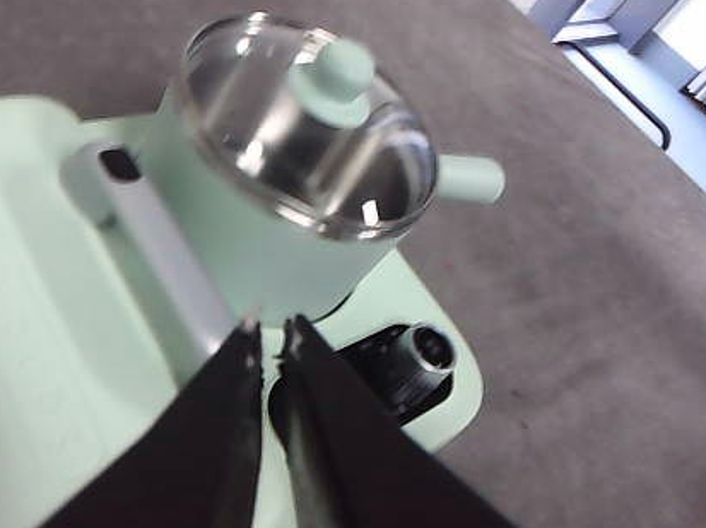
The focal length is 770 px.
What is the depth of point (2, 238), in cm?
35.2
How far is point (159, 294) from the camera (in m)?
0.329
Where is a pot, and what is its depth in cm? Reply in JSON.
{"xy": [262, 233], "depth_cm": 37.2}
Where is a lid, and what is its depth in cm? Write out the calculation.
Position in the image: (308, 127)
Edges: (200, 32), (418, 214)
Apparent size = √((418 - 200)² + (214 - 32)²) = 284 px
Real size ≈ 15.2 cm
Depth = focal length · real size / apparent size = 770 · 15.2 / 284 = 41.2 cm
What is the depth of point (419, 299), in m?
0.490
